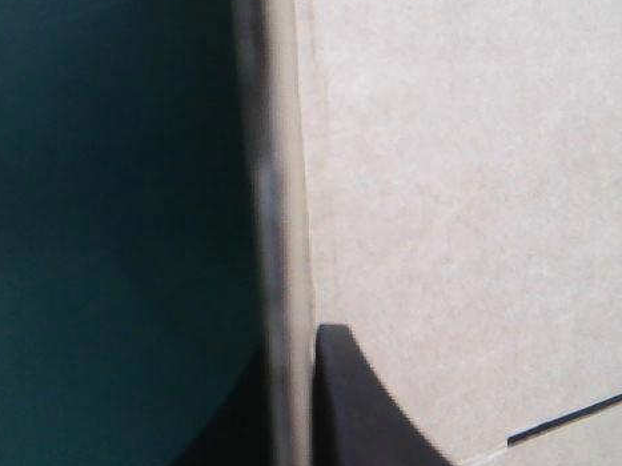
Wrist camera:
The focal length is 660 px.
pixel [72, 408] camera depth: 6.6 inches.
pixel [43, 175] z-depth: 5.8 inches.
depth of pixel [211, 172]: 6.2 inches.
